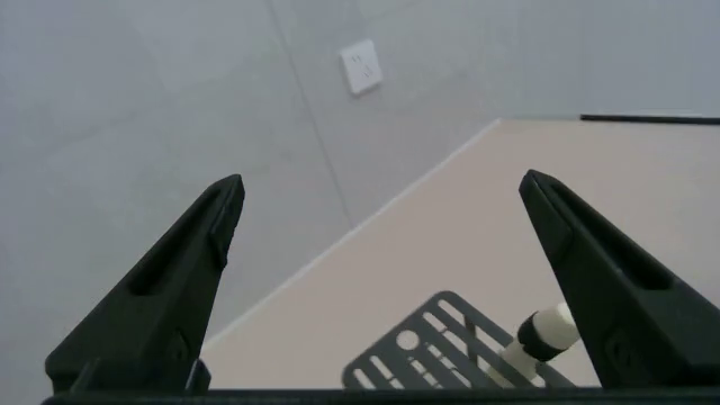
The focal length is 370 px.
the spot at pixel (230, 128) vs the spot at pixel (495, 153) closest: The spot at pixel (230, 128).
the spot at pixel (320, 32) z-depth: 649 millimeters.
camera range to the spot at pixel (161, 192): 541 millimeters.
